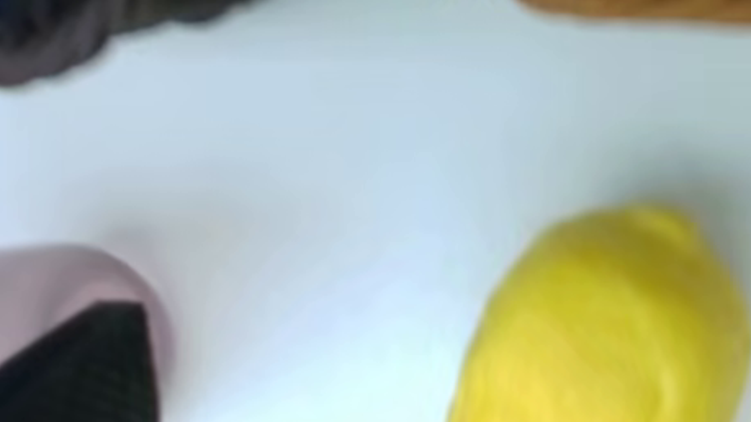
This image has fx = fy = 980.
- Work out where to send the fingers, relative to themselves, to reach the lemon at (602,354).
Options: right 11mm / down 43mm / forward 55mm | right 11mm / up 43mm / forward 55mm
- right 11mm / down 43mm / forward 55mm
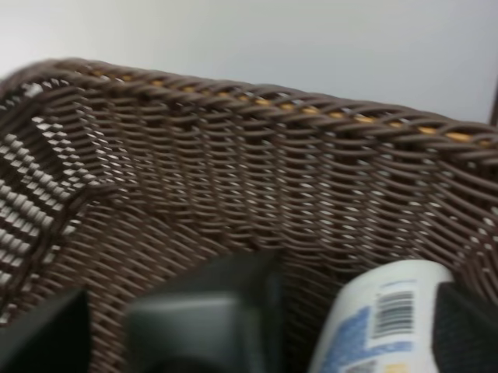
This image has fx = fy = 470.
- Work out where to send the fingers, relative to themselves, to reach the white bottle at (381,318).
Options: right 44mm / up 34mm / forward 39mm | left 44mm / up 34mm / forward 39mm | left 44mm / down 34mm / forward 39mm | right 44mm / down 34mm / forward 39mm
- right 44mm / down 34mm / forward 39mm
